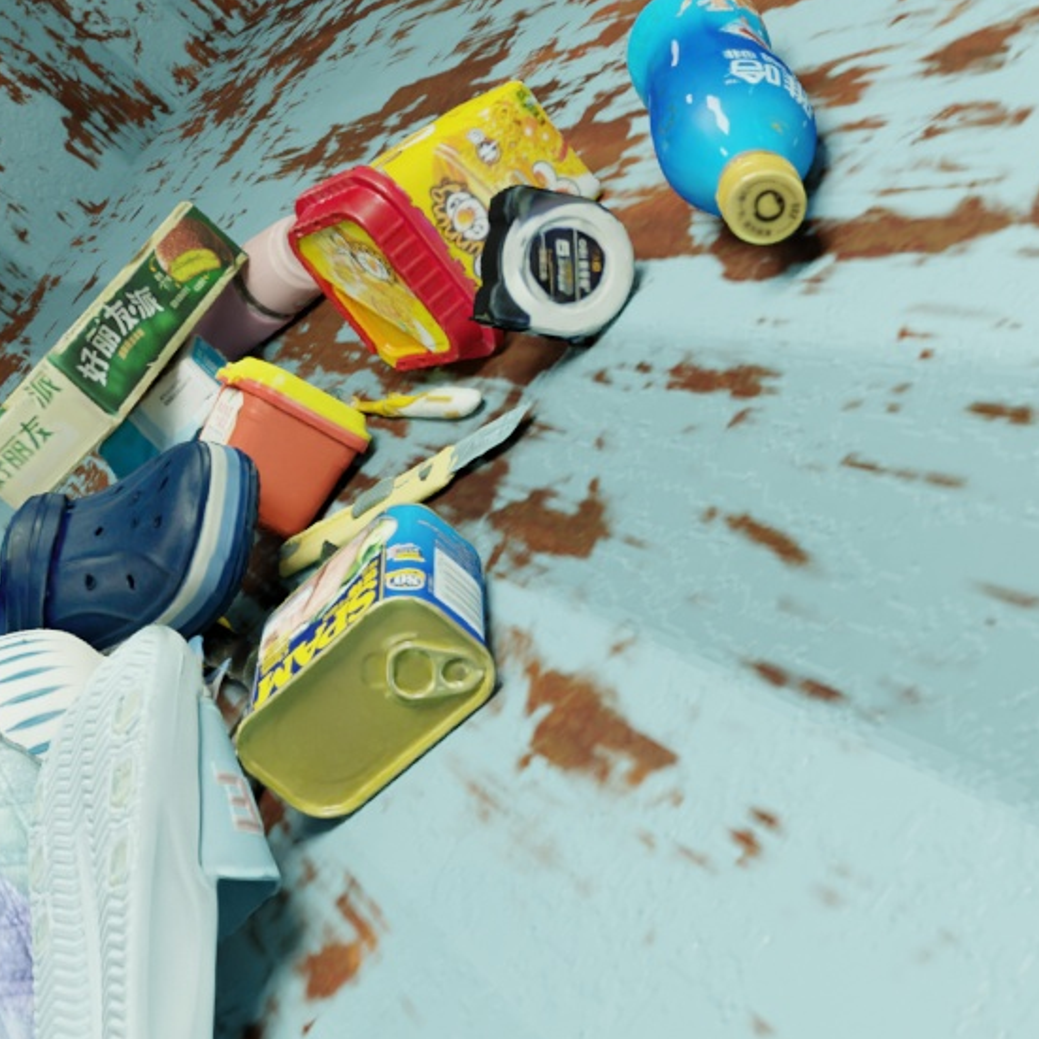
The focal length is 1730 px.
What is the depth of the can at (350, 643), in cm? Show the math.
Edge pixels: (243, 768), (481, 562)
Real size ≈ 12.2 cm
Size in the image = √((481 − 243)² + (768 − 562)²) = 315 px
Distance from the camera = focal length × real size / size in the image = 1730 × 12.2 / 315 = 67.0 cm
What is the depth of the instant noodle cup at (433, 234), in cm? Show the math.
Edge pixels: (345, 319), (573, 149)
Real size ≈ 14.7 cm
Size in the image = √((573 − 345)² + (319 − 149)²) = 284 px
Distance from the camera = focal length × real size / size in the image = 1730 × 14.7 / 284 = 89.5 cm
